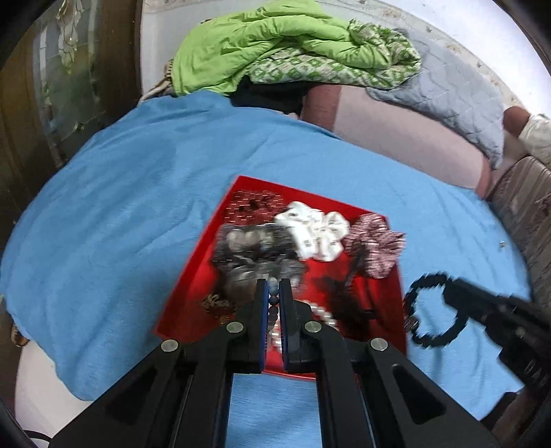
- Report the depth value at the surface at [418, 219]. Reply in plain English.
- In camera coordinates, the surface at [418, 219] has a depth of 355 mm.
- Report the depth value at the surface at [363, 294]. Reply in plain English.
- In camera coordinates, the surface at [363, 294] has a depth of 228 mm.
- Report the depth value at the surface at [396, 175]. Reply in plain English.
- In camera coordinates, the surface at [396, 175] has a depth of 462 mm.
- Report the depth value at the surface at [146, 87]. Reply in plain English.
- In camera coordinates, the surface at [146, 87] has a depth of 742 mm.
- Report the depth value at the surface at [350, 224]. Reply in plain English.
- In camera coordinates, the surface at [350, 224] has a depth of 296 mm.
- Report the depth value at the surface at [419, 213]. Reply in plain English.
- In camera coordinates, the surface at [419, 213] has a depth of 371 mm.
